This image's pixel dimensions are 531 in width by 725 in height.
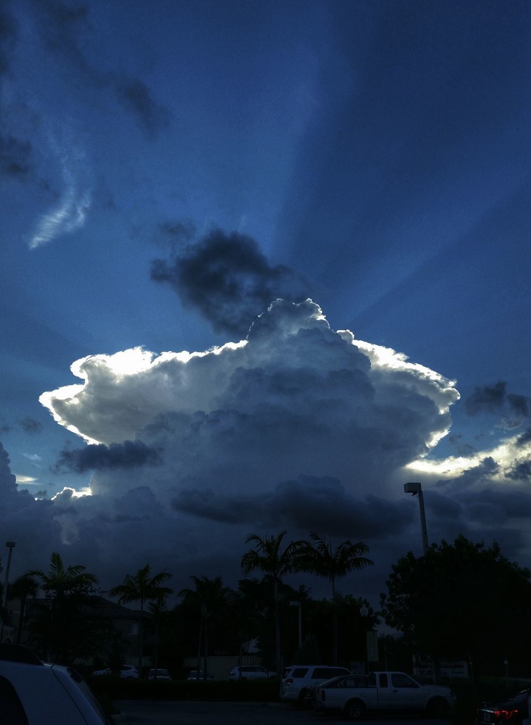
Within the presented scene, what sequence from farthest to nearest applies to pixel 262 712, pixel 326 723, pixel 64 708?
pixel 262 712 → pixel 326 723 → pixel 64 708

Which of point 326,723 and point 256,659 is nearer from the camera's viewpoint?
point 326,723

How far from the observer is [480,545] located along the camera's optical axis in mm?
39219

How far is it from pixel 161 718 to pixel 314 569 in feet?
65.3

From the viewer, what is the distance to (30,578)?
63469mm

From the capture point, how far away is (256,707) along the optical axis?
30.3 metres

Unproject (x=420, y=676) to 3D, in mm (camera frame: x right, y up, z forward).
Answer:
(9186, -18557, 40594)

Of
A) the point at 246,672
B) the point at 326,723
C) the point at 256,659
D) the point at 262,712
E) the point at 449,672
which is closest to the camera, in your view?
the point at 326,723

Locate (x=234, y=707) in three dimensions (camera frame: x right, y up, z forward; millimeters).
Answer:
(-1346, -15171, 30188)

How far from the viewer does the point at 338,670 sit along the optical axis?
97.4 ft

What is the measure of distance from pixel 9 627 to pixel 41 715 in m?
74.3

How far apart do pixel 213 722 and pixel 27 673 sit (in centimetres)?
2130

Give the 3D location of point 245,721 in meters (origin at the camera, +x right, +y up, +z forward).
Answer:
(-0.65, -11.85, 22.64)

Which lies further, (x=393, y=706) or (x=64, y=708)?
(x=393, y=706)

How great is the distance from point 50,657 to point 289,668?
10424 millimetres

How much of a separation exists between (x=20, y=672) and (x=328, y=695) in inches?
916

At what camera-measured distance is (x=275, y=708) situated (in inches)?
1186

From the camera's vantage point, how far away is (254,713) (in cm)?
2633

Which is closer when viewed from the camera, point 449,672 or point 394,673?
point 394,673

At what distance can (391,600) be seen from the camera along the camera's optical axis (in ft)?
124

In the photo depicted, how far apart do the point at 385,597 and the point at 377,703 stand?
14.6 metres

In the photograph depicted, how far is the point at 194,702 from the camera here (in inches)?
1304

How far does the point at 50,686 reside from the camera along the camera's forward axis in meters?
3.35
